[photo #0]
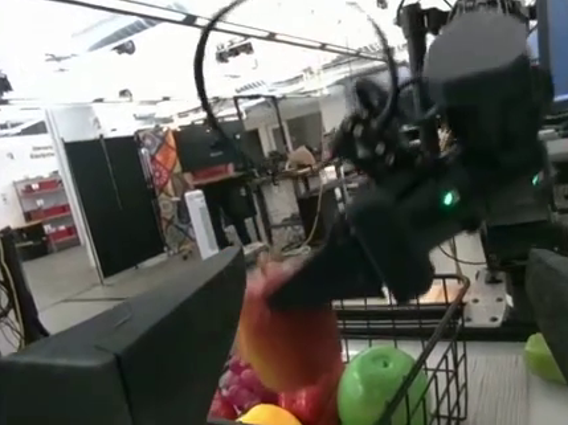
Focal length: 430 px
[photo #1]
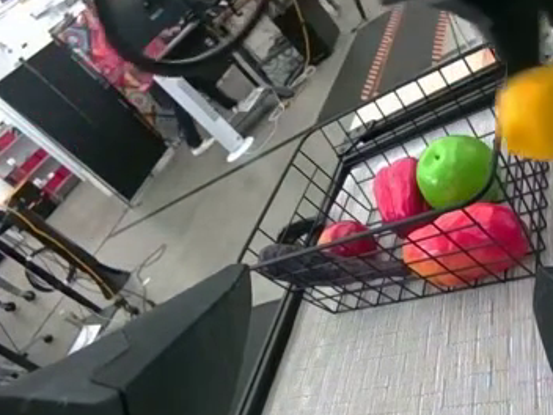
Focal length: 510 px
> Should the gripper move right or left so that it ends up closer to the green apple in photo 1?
Right
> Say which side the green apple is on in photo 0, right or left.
Right
